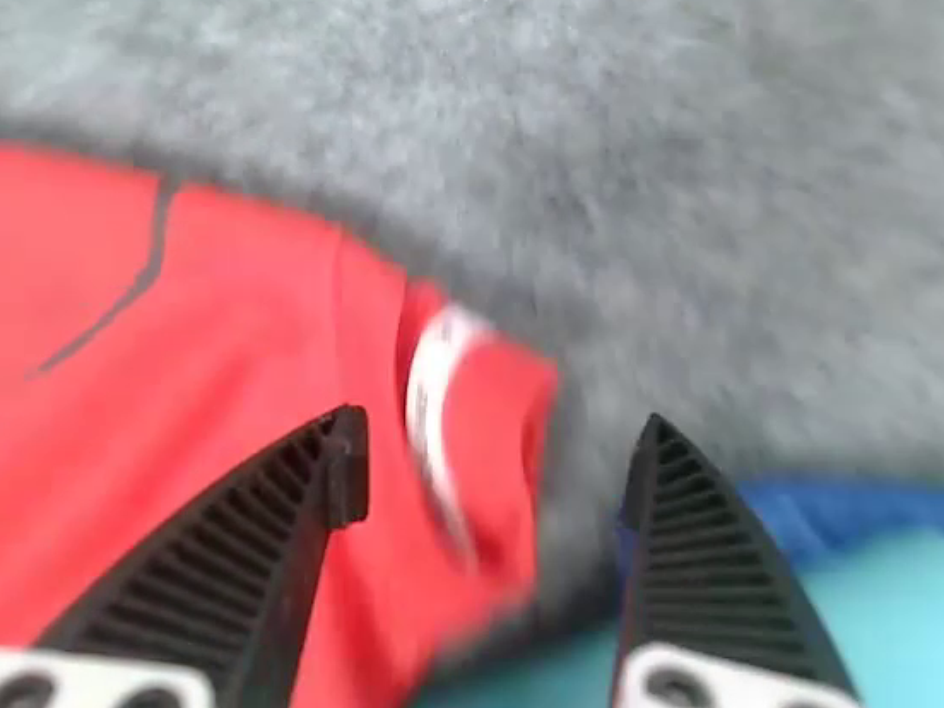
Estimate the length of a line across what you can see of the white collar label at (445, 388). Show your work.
Actual span ≈ 4.7 cm
Edge pixels: (435, 501), (454, 305)
Span in the image = √((454 − 435)² + (501 − 305)²) = 197 px
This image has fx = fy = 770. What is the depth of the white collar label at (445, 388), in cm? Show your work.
Depth = focal length × actual span ÷ span in the image = 770 × 4.7 ÷ 197 = 18.4 cm
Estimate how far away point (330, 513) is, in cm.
11.8
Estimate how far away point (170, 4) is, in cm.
16.0
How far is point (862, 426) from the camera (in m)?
0.197
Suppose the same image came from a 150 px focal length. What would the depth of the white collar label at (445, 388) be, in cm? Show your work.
Depth = focal length × actual span ÷ span in the image = 150 × 4.7 ÷ 197 = 3.6 cm
